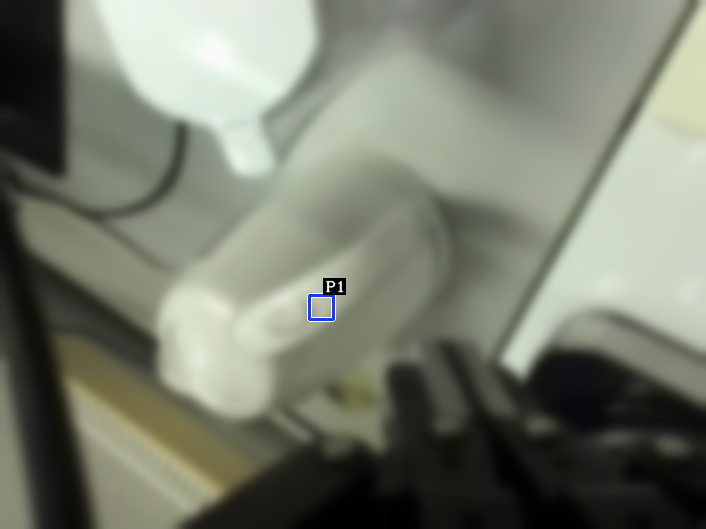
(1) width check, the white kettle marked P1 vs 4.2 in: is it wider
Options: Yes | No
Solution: Yes
